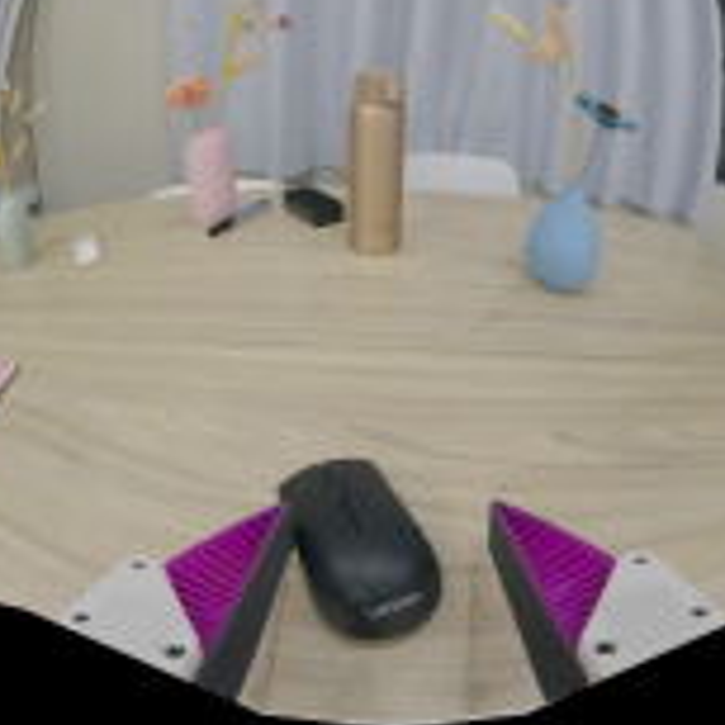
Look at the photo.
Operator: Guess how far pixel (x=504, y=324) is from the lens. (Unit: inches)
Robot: 14.4 inches.
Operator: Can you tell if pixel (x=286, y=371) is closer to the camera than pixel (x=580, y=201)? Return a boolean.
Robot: True
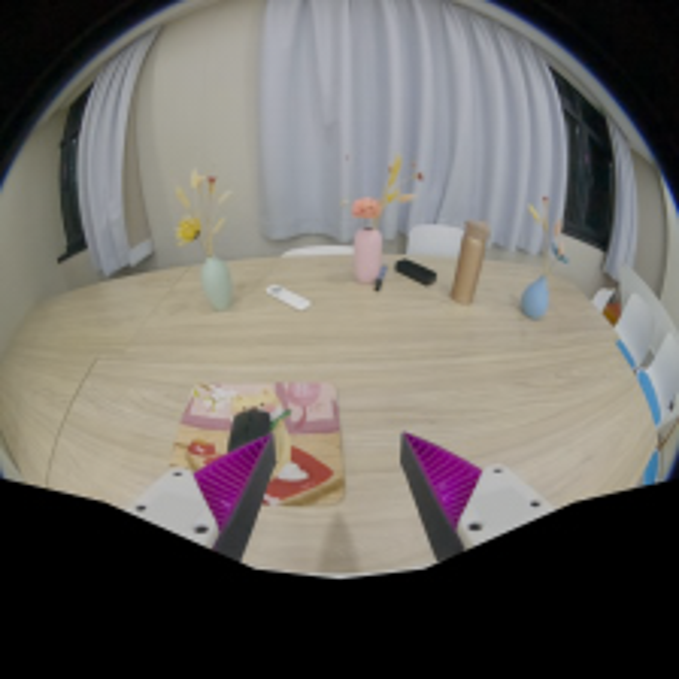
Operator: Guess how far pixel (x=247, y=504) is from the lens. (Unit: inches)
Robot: 3.6 inches.
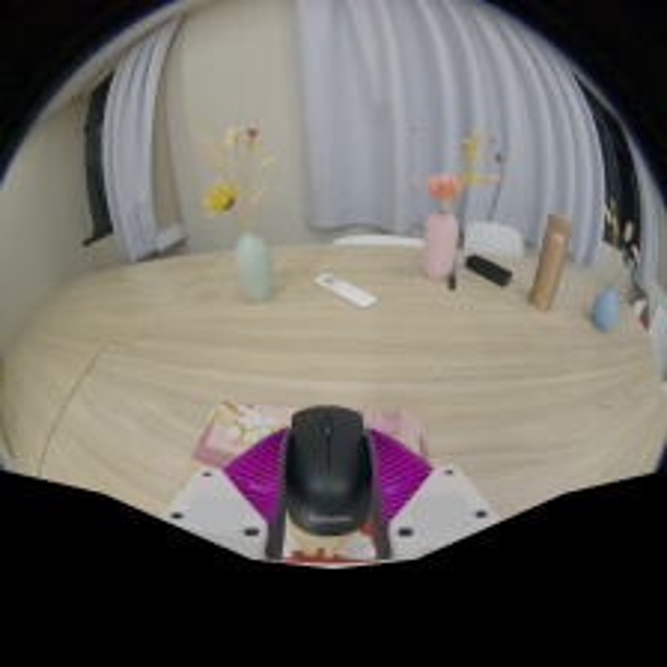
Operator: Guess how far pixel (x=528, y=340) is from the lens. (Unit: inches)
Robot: 14.5 inches.
